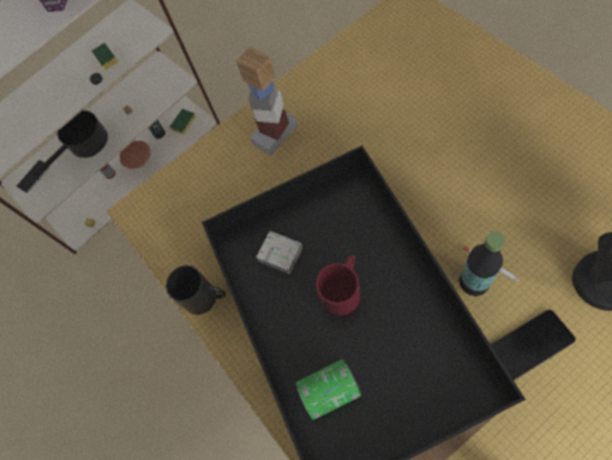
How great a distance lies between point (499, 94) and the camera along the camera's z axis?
128.7 centimetres

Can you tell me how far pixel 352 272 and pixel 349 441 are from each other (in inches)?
12.54

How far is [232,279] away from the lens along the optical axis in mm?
1179

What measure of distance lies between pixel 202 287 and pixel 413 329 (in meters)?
0.436

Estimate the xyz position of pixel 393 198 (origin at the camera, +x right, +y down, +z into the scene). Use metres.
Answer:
(0.185, -0.067, 1.136)

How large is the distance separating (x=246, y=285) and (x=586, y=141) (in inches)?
32.46

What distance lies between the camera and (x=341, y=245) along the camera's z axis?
1.179 m

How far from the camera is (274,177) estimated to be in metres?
1.274

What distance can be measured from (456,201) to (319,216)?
305 mm

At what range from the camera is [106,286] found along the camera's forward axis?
2181mm

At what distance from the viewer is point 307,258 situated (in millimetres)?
1176

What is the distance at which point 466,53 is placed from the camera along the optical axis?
134.9 cm

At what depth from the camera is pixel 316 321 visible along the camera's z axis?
1118 mm

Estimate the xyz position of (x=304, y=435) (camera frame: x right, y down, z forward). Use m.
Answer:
(-0.004, 0.394, 1.032)

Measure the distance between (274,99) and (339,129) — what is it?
20.2 cm

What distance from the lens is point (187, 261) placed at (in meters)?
1.213

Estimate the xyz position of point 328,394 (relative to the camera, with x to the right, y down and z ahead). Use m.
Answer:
(0.040, 0.302, 0.988)
